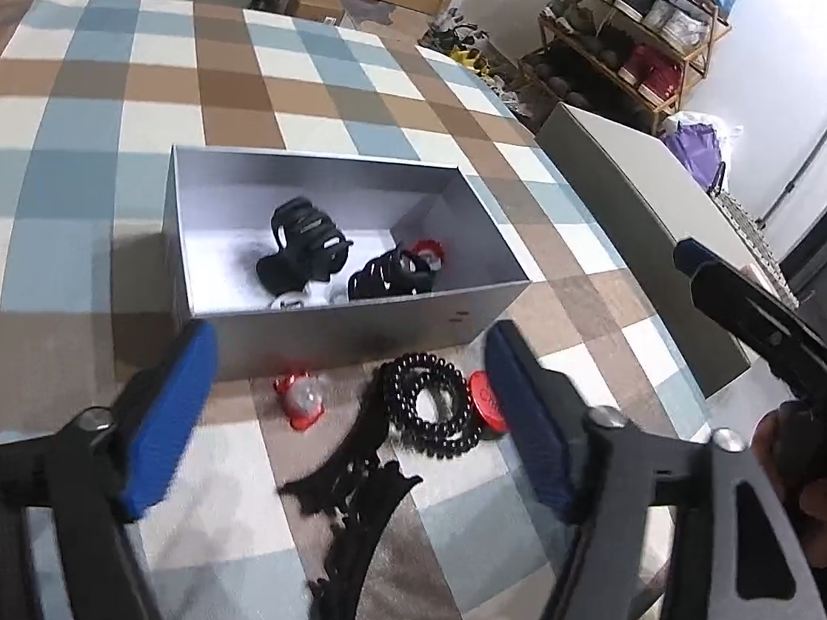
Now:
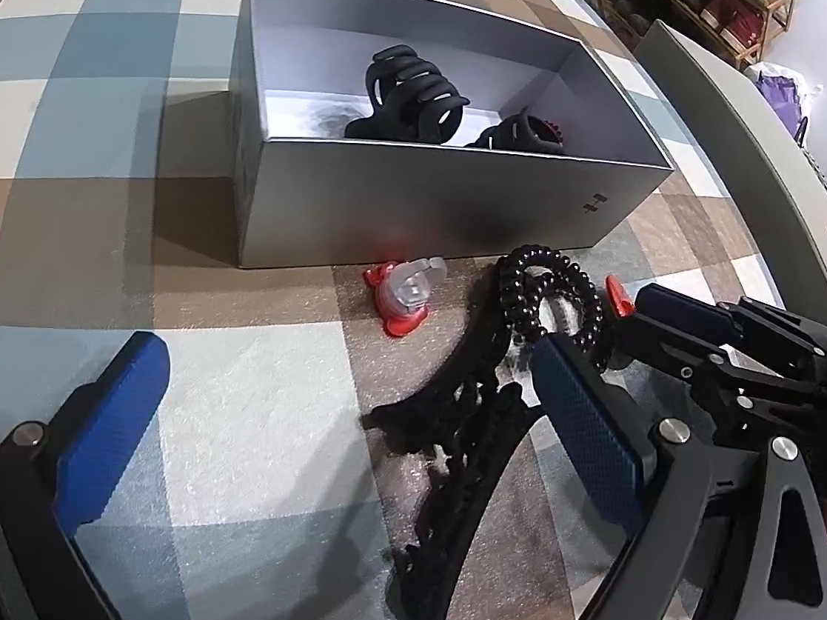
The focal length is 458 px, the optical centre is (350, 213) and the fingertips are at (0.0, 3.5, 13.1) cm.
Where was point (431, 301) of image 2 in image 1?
[326, 402]
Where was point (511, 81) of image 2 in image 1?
[399, 206]
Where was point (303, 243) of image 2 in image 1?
[226, 369]
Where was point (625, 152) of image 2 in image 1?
[492, 268]
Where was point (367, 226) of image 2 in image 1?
[276, 352]
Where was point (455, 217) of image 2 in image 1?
[344, 341]
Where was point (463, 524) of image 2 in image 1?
[357, 562]
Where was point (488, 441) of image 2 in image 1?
[373, 503]
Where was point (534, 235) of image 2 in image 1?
[414, 342]
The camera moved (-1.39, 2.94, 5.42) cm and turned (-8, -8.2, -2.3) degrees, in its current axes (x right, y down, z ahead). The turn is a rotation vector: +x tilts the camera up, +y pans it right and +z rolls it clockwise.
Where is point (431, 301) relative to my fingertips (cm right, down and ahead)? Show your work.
Same point in image 1: (326, 402)
Lens distortion: too large to triangulate
Estimated depth ≈ 16.9 cm
Right of the camera = (x - centre x) * depth / focal length = (431 - 350) * 16.9 / 458 = 3.0 cm
Down from the camera = (y - centre y) * depth / focal length = (301 - 213) * 16.9 / 458 = 3.2 cm
Offset = (right, down, depth) - fingertips = (3.0, 3.2, 16.9) - (0.0, 3.5, 13.1) = (3.0, -0.3, 3.8) cm
Between the fingers? no
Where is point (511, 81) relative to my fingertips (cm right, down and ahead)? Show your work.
Same point in image 1: (399, 206)
Lens distortion: too large to triangulate
Estimated depth ≈ 23.7 cm
Right of the camera ≈ 9.0 cm
Down from the camera ≈ -7.4 cm
Offset = (right, down, depth) - fingertips = (9.0, -7.4, 23.7) - (0.0, 3.5, 13.1) = (9.0, -10.9, 10.6) cm
Between the fingers? no
